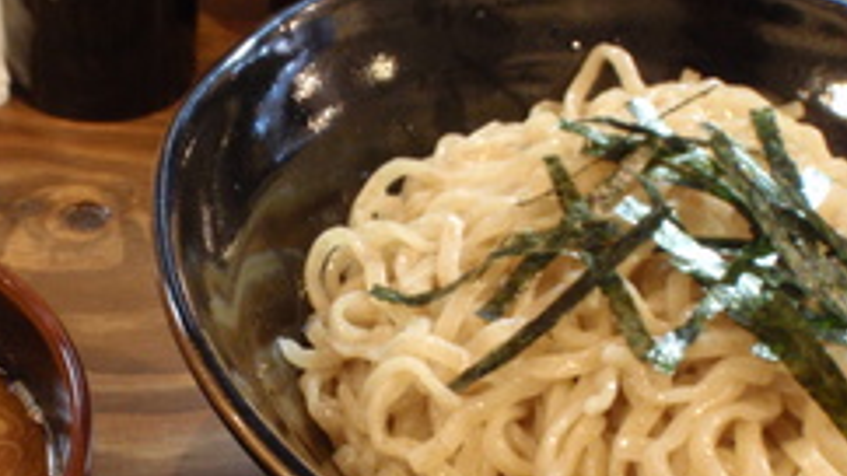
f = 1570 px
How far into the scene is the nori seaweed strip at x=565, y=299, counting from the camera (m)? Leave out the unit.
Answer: 0.389
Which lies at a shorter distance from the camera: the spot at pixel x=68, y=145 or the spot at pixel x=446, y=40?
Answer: spot at pixel x=446, y=40
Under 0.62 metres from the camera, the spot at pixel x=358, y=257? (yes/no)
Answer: yes
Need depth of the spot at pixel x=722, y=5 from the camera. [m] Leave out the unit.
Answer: 0.461
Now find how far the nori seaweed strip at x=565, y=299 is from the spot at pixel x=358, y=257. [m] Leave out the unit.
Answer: 0.063
